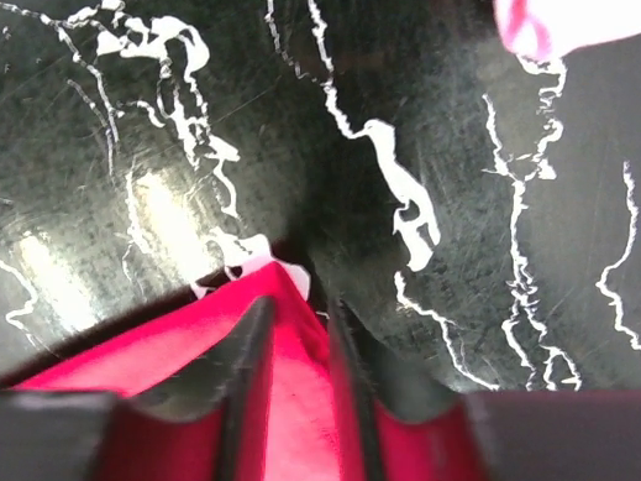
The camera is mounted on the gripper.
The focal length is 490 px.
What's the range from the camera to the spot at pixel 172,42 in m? About 0.134 m.
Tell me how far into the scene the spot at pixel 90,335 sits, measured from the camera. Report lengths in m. About 0.176 m.
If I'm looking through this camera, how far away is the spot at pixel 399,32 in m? About 0.133 m.
